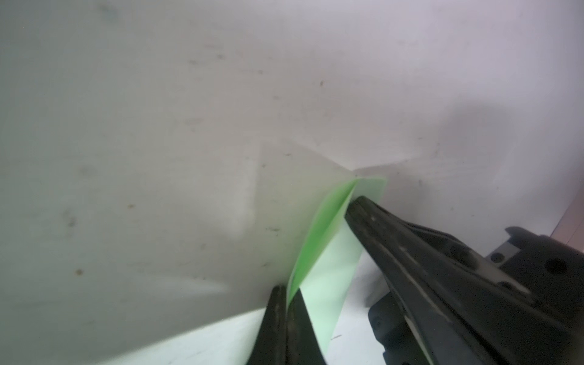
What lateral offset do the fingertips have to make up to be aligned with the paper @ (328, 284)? Roughly 0.021 meters right.
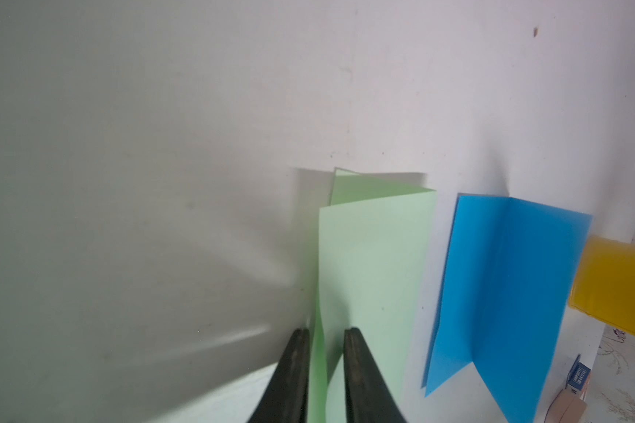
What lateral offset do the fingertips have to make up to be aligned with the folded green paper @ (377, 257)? Roughly 0.021 meters right.
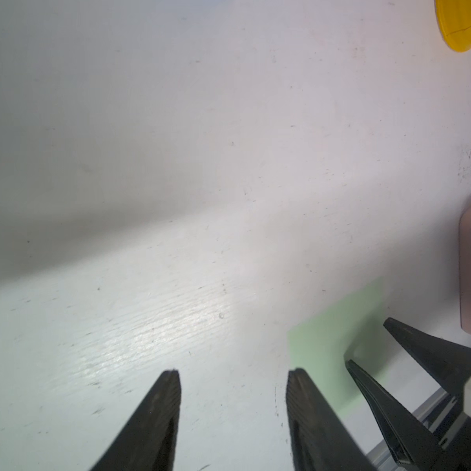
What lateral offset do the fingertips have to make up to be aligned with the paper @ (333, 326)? Roughly 0.086 meters right.
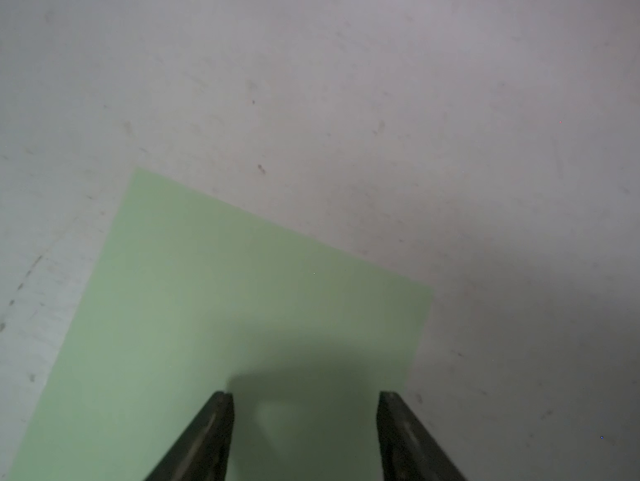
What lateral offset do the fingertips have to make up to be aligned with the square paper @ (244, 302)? Roughly 0.021 meters left.
